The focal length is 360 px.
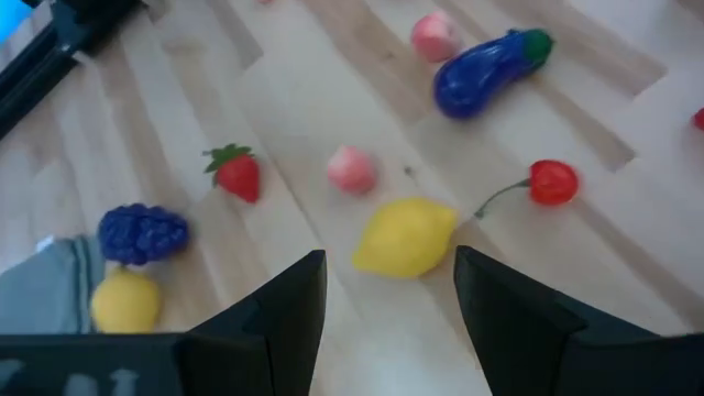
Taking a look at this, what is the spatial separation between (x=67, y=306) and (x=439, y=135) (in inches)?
13.44

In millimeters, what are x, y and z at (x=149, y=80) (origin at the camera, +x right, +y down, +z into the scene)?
(-220, -128, 376)

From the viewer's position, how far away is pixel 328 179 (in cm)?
25.8

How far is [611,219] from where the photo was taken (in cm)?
18.5

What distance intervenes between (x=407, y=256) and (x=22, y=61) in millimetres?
567

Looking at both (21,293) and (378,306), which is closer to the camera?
(378,306)

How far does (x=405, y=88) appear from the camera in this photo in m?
0.254

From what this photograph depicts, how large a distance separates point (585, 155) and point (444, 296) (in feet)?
0.367

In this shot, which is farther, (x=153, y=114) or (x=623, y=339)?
(x=153, y=114)

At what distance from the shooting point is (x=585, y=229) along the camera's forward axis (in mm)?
188

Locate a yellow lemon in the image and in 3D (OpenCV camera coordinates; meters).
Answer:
(406, 235), at (0.026, 0.018, 0.185)

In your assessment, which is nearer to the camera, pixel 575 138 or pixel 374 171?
pixel 575 138

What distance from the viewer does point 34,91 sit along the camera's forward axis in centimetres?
44.6

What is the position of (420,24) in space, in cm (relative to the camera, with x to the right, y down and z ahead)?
(4.3, -11.6, 23.3)

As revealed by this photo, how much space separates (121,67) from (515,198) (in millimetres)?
437

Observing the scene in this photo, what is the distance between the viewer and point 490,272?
3.35 inches

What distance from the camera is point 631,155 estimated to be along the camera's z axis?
0.190m

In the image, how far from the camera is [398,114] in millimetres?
250
